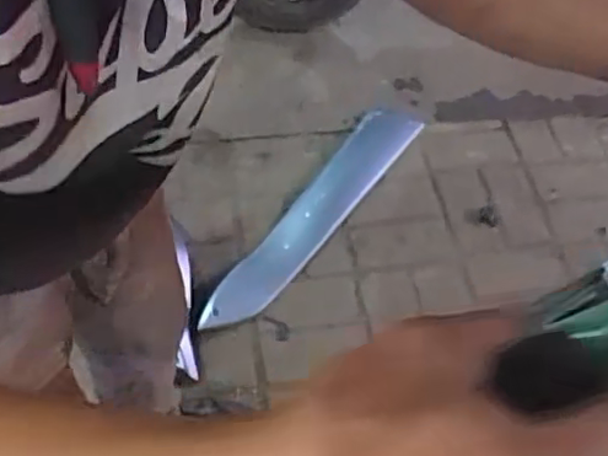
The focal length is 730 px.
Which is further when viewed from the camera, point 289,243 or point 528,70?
point 528,70

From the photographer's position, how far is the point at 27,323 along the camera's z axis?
1.754 feet

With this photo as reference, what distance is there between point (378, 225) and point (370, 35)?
495 millimetres

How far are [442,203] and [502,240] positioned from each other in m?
0.147

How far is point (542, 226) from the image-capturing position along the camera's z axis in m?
1.520

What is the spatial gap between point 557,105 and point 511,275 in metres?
0.476

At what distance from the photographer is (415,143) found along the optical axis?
1632 mm

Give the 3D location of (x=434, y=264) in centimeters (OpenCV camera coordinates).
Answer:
(26.4, 7.5, 148.4)

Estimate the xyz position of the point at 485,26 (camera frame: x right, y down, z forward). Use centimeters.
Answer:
(9.4, -10.4, 38.2)

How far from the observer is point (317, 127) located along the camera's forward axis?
1.616m

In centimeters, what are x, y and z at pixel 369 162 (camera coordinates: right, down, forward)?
(14.2, -14.2, 159.7)

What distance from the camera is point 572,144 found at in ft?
5.408

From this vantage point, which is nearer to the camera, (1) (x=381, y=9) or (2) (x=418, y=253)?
(2) (x=418, y=253)

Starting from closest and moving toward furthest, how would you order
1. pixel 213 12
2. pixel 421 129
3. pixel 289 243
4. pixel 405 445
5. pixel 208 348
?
pixel 405 445
pixel 213 12
pixel 208 348
pixel 289 243
pixel 421 129

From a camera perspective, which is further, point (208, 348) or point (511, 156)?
point (511, 156)

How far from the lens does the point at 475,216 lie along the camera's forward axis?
1558mm

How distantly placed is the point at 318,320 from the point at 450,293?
271mm

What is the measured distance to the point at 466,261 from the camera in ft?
4.895

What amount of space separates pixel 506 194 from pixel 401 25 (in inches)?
19.28

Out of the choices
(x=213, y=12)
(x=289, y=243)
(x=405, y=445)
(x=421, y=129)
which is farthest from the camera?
(x=421, y=129)

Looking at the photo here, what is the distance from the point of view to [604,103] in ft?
5.514

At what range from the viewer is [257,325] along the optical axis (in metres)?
1.383

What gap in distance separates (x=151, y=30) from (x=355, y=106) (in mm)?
1405
